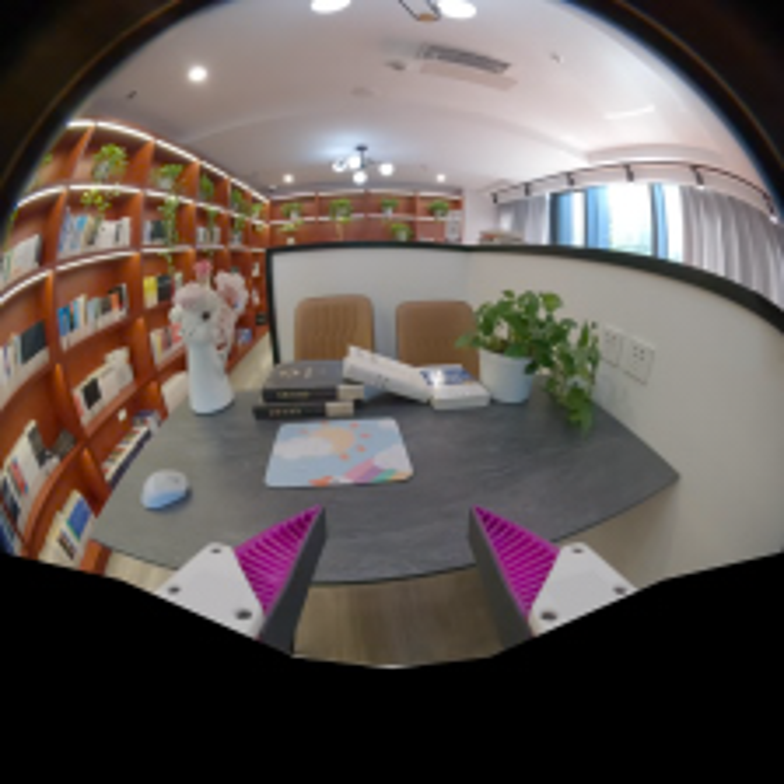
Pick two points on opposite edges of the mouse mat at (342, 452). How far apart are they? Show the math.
Physical span: about 25.3 cm
Edge pixels: (269, 457), (402, 449)
Span in the image = sqrt((402 - 269)^2 + (457 - 449)^2) = 133 px
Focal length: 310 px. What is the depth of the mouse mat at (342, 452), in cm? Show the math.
Depth = focal length * physical span / span in the image = 310 * 25.3 / 133 = 59.0 cm
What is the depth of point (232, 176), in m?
2.536
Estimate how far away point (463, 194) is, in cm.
410.0
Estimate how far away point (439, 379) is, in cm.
80.2
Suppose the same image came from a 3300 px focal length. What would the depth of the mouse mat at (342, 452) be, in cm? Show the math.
Depth = focal length * physical span / span in the image = 3300 * 25.3 / 133 = 627.7 cm
